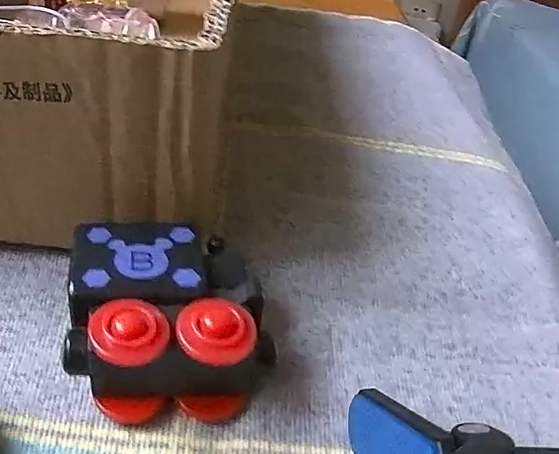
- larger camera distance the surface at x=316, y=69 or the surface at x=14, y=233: The surface at x=316, y=69
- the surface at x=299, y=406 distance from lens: 15.6 cm
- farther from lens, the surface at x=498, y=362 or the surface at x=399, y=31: The surface at x=399, y=31
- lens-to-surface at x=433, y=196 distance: 24.1 cm
